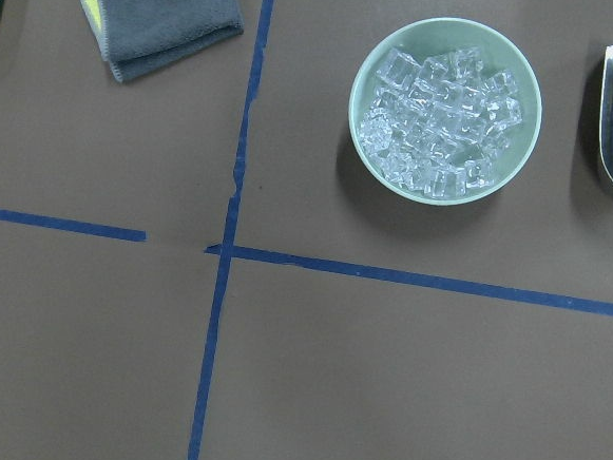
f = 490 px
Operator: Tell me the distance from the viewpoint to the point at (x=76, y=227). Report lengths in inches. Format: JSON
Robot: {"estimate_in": 17.0}
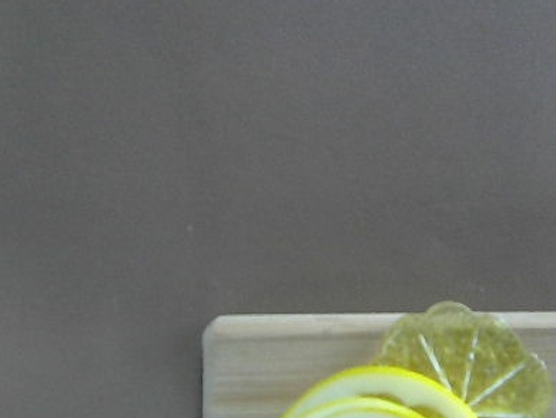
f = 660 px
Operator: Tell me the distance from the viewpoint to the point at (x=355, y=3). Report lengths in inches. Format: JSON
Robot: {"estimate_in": 7.5}
